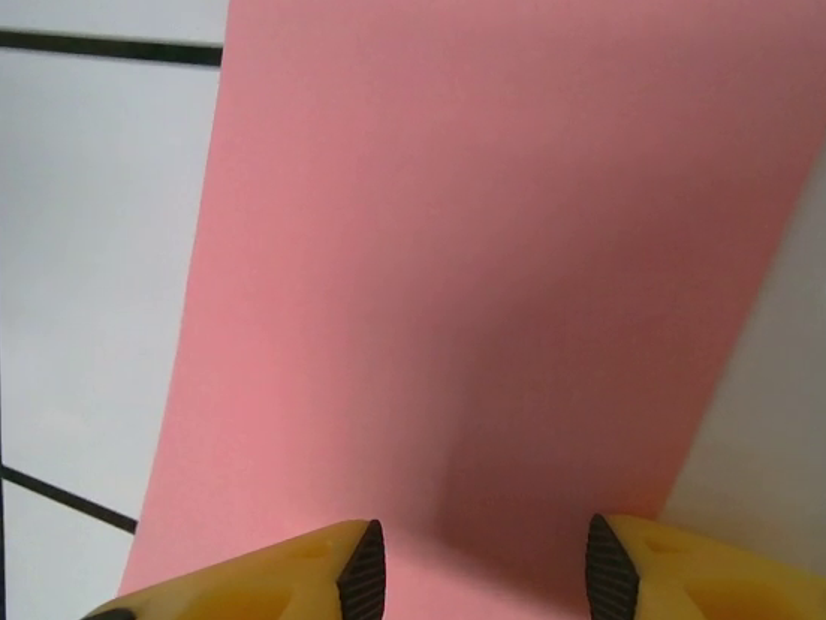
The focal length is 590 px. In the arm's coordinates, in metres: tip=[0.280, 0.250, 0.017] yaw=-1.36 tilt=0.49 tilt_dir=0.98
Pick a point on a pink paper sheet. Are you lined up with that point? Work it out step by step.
Pink paper sheet: at (502, 187)
Spot straight below the gripper: (502, 528)
Offset right in the picture ≈ 0.002 m
Offset up in the picture ≈ 0.056 m
Picture right, in the arm's axes = (cos(yaw), sin(yaw)) = (cos(-1.36), sin(-1.36)) = (0.209, -0.978)
Picture up, in the arm's axes = (-sin(yaw), cos(yaw)) = (0.978, 0.209)
Move = offset right · picture right + offset up · picture up = 0.002 · (0.209, -0.978) + 0.056 · (0.978, 0.209) = (0.055, 0.010) m
Goal = tip + move = (0.280, 0.250) + (0.055, 0.010) = (0.335, 0.260) m
Length of the move = √(0.055² + 0.010²) = 0.056 m
Lined up (within 0.02 m)? 0.056 ≥ 0.02, so no
